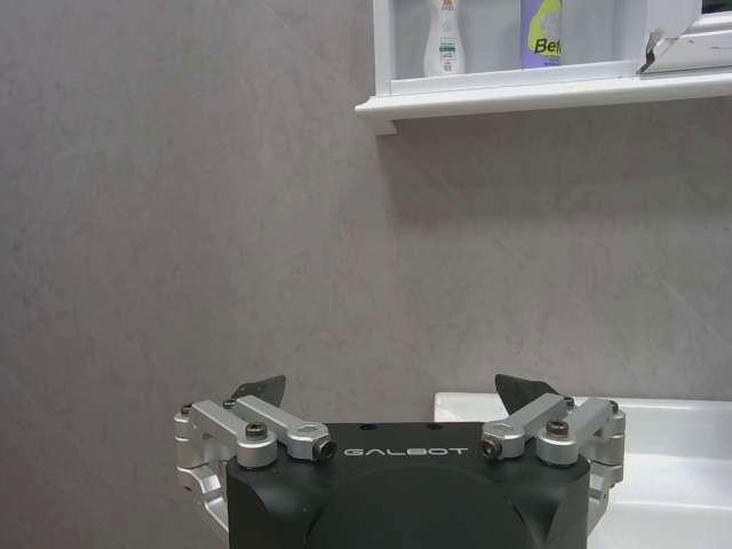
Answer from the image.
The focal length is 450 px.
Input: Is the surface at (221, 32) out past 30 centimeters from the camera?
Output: Yes
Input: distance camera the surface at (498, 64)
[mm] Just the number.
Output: 571
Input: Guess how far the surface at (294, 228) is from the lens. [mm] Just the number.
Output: 654
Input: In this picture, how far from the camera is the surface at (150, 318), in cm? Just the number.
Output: 71.9
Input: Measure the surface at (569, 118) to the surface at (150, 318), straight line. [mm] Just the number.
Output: 679
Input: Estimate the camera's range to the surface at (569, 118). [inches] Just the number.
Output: 22.2
